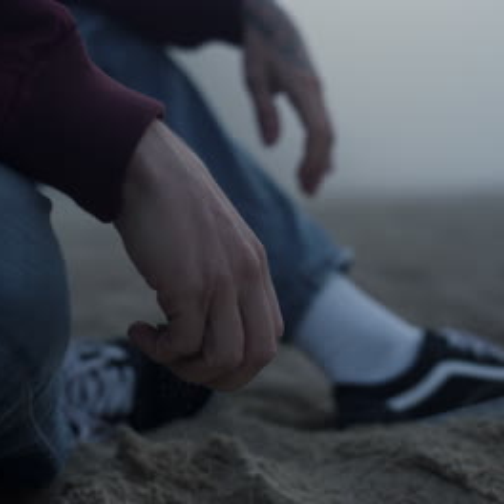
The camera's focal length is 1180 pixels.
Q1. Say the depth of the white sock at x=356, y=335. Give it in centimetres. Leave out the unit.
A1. 112.9

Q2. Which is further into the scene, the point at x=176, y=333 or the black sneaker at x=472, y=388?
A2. black sneaker at x=472, y=388

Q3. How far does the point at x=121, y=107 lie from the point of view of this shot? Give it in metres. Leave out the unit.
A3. 0.768

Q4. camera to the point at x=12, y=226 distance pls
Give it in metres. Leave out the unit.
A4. 0.775

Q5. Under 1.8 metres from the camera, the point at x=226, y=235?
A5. yes

